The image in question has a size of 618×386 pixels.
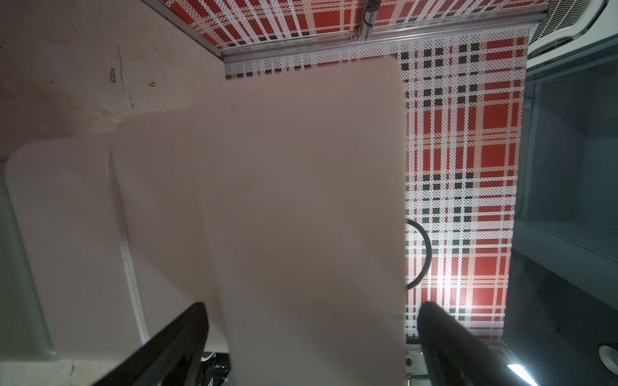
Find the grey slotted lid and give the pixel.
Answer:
(301,200)

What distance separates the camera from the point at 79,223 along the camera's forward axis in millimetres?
98

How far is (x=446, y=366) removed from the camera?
80 millimetres

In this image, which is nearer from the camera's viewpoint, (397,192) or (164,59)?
(397,192)

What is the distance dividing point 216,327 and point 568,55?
268.2 centimetres

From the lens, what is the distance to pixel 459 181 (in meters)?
0.715

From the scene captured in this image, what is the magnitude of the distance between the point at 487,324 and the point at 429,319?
998 mm

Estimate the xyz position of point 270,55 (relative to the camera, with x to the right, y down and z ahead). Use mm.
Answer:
(-135, -419, 713)

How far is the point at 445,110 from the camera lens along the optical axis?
68.7cm

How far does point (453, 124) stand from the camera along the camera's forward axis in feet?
2.263

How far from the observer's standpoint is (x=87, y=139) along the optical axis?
0.100 metres

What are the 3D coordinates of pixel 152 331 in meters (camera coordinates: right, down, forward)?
(-0.077, 0.064, 0.105)

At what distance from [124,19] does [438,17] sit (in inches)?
29.11

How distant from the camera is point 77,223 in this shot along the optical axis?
9.8 cm

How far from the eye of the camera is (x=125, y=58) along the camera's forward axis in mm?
366

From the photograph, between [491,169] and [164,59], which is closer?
[164,59]

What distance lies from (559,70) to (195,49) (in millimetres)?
2827
